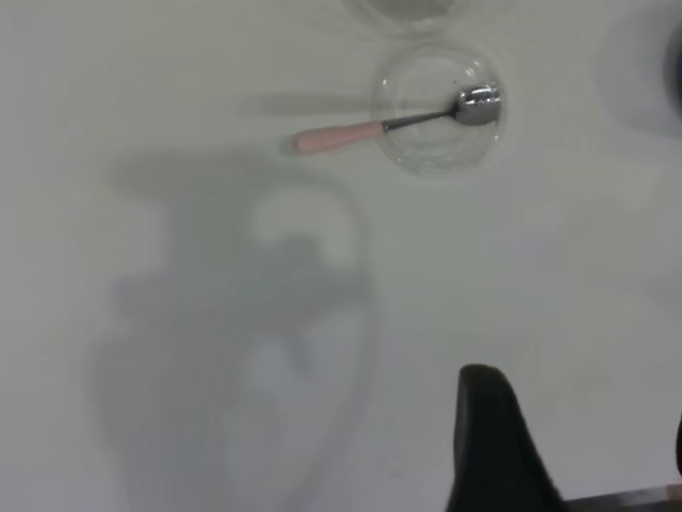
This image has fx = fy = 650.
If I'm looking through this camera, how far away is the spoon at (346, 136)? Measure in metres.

0.399 metres

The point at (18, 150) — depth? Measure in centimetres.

40.0 centimetres

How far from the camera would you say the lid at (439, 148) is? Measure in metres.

0.441 metres

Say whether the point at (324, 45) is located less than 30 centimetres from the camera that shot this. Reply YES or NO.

NO

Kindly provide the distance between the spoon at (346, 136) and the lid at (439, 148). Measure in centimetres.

7.5 centimetres

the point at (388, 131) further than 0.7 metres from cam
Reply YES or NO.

NO

